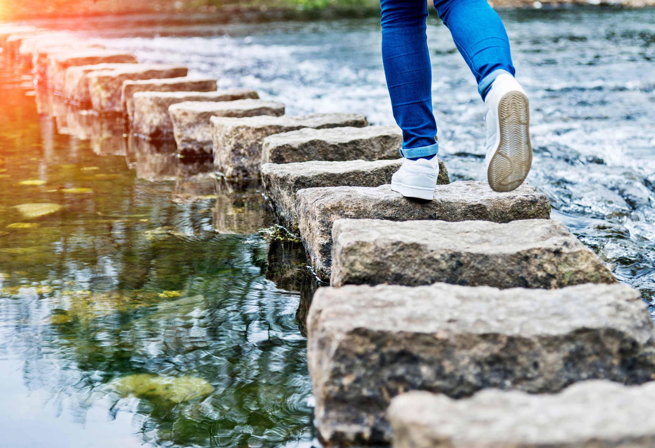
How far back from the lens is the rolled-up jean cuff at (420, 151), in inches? Approximately 98.6in.
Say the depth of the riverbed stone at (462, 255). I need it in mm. Approximately 2172mm.
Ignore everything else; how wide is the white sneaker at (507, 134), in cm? Approximately 9.9cm.
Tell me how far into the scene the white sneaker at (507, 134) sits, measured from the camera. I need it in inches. Approximately 86.1in.
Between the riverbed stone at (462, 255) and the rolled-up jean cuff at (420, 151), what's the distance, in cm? Approximately 43.1cm.
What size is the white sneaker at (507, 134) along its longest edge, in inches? Approximately 10.8in.
